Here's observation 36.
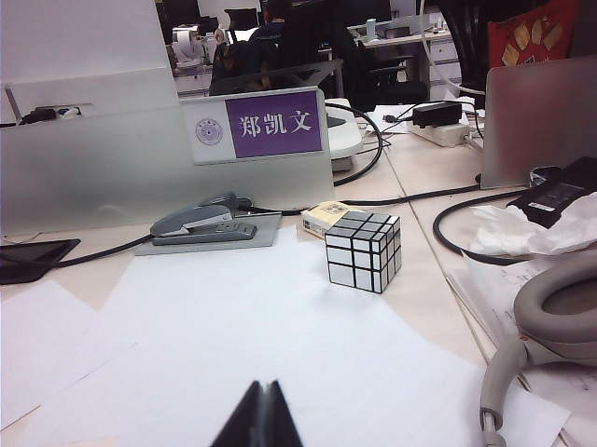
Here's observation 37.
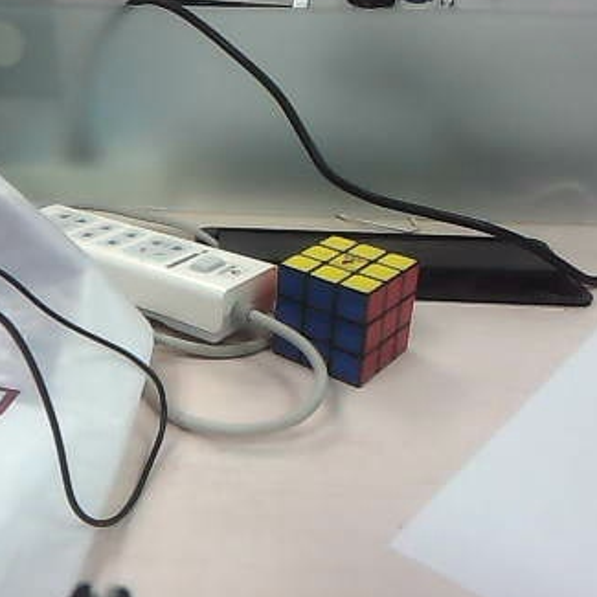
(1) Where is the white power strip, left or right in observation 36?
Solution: right
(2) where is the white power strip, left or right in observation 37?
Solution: left
